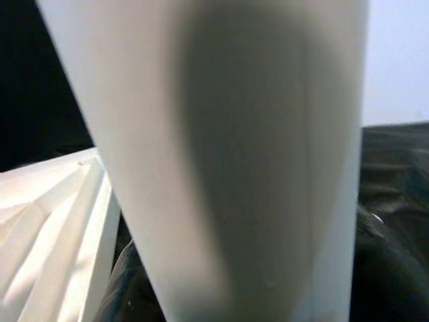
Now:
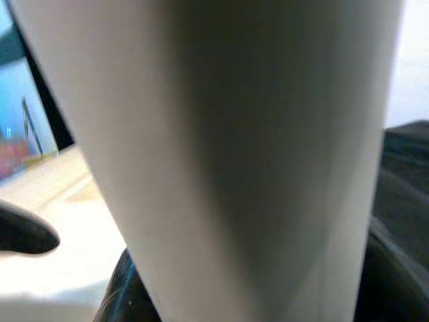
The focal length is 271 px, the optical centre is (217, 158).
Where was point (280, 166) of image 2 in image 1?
out of view
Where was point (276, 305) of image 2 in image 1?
out of view
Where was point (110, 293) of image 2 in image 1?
on the gripper
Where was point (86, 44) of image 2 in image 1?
out of view
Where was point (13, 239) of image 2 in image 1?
out of view
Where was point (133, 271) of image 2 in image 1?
on the gripper
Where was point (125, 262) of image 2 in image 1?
on the gripper
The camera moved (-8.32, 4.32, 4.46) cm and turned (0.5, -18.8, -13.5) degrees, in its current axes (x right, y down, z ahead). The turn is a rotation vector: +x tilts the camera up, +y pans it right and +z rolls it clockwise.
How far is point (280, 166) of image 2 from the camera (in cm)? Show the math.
In image 1: out of view, so can't triangulate
Estimated depth ≈ 4.8 cm
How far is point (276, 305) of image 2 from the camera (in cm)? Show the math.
In image 1: out of view, so can't triangulate
Estimated depth ≈ 6.0 cm
